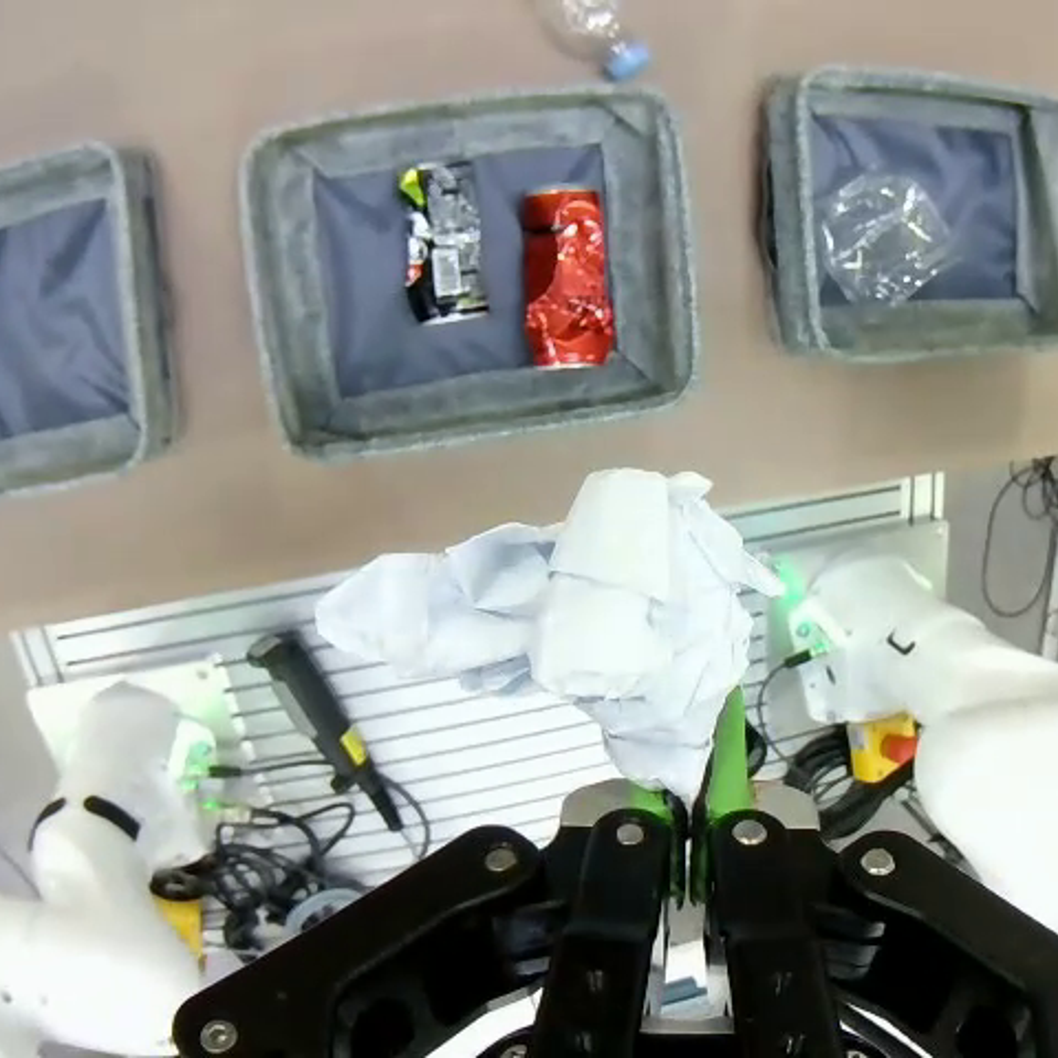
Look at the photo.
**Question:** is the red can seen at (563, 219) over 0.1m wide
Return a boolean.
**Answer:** false

